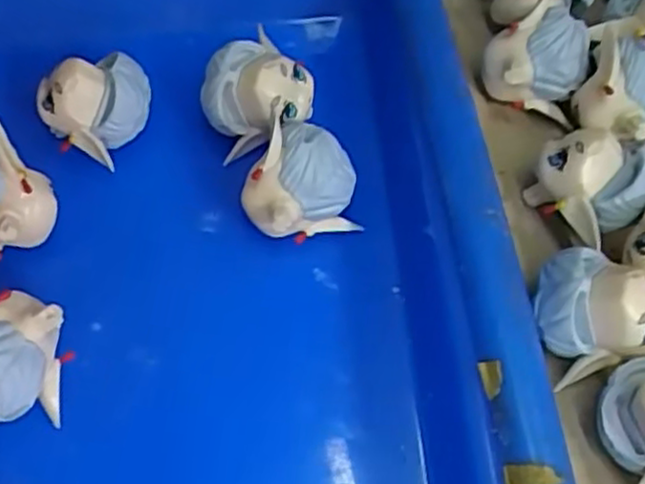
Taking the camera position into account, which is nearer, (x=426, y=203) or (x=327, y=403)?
(x=327, y=403)

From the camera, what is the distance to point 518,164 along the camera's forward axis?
0.648 feet

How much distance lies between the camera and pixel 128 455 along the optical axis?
0.17 meters

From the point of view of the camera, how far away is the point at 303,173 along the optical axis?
0.565 feet

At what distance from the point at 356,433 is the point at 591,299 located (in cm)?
5.9

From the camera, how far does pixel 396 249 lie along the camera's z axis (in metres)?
0.19

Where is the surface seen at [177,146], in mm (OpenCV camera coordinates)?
(-40, -26, 200)

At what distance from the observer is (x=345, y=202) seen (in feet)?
0.59

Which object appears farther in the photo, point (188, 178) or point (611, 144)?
point (188, 178)

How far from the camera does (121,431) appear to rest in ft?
0.55

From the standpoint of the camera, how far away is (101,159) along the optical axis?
189 mm

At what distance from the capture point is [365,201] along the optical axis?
18.6 cm

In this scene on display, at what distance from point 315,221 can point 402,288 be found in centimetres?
2.8

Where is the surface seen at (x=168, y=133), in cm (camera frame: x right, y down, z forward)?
(-4.3, -3.0, 20.2)

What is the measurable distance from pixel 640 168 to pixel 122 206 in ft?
0.42

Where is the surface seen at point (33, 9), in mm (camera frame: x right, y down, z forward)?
(-85, -69, 213)

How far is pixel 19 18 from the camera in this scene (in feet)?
0.70

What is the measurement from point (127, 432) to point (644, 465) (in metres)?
0.11

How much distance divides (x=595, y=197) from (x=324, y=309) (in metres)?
0.07

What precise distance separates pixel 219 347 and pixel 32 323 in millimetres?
44
